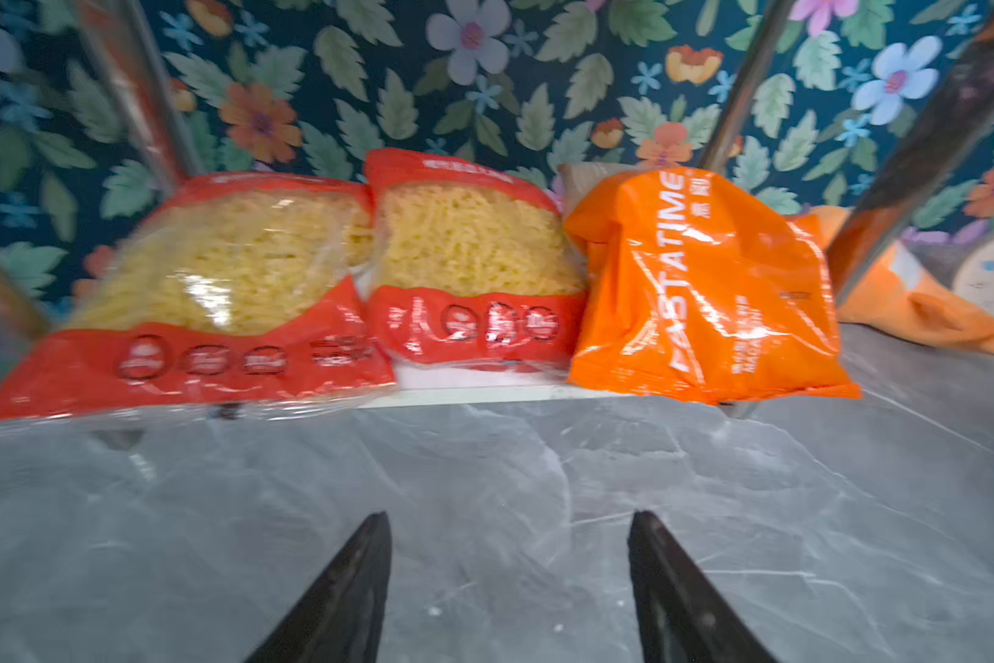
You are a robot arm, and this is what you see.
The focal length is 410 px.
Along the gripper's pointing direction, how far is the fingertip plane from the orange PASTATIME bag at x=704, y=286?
16.1 cm
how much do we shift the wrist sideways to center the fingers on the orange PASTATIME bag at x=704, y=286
11.9 cm to the right
